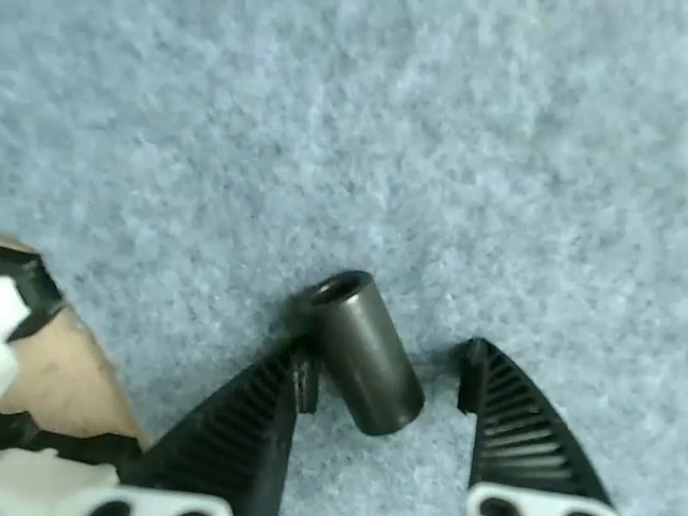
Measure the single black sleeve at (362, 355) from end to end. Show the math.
True size ~ 3.7 cm
Edges: (328, 279), (397, 430)
Size in the image = sqrt((397 - 328)**2 + (430 - 279)**2) = 166 px
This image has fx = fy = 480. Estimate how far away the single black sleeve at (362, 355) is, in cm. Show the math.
Depth = focal length * true size / size in the image = 480 * 3.7 / 166 = 10.7 cm
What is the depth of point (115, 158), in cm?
10.3
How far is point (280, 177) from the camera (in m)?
0.104
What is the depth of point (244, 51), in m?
0.096
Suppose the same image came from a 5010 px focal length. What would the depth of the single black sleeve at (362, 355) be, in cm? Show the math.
Depth = focal length * true size / size in the image = 5010 * 3.7 / 166 = 111.7 cm
